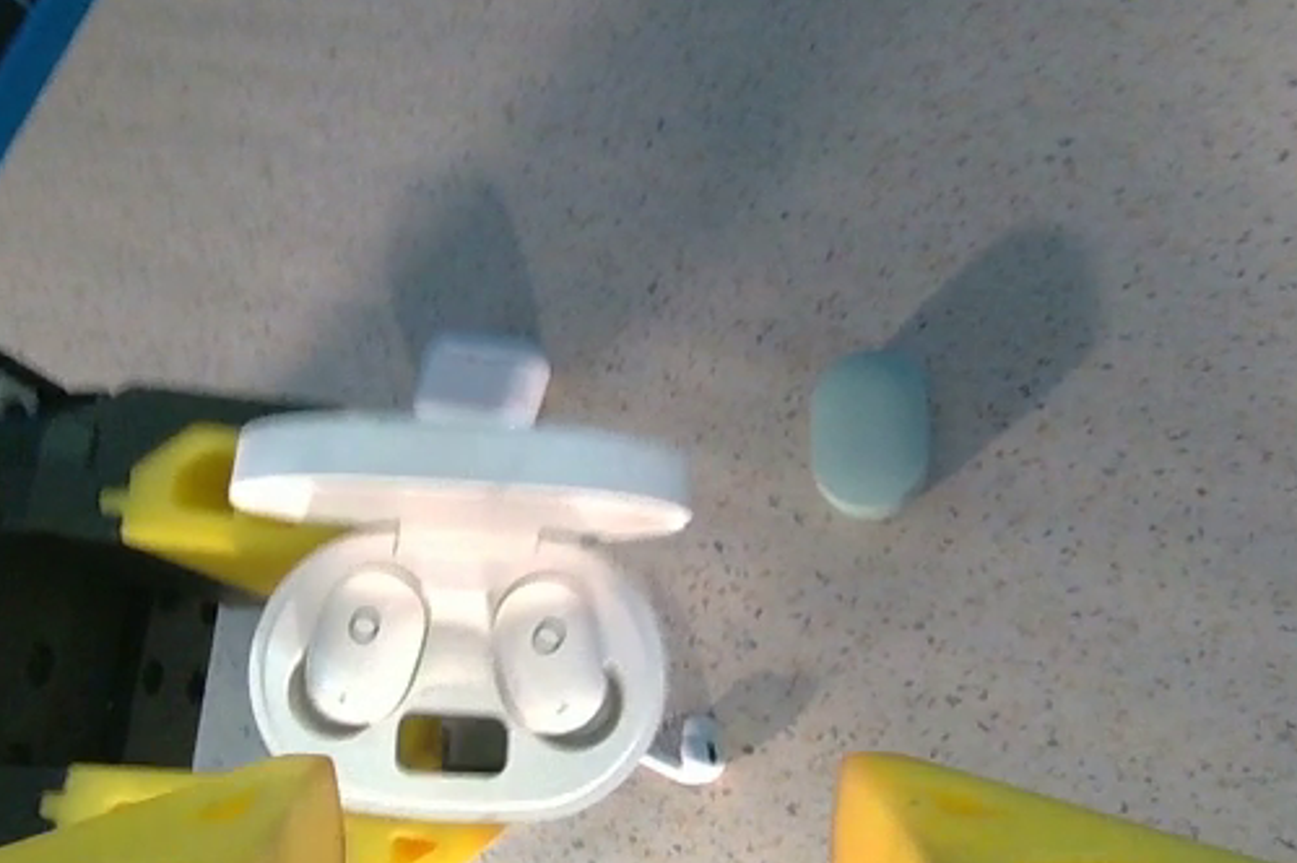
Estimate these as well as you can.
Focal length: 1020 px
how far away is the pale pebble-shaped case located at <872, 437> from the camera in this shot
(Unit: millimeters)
Its depth is about 353 millimeters.
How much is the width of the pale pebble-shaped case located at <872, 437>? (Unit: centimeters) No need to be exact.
Just about 4 centimeters.
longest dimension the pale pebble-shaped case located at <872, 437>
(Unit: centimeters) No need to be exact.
6 centimeters or so.
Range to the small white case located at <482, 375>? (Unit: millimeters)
It's 426 millimeters away.
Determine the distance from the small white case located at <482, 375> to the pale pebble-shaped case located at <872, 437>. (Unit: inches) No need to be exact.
That's roughly 6 inches.
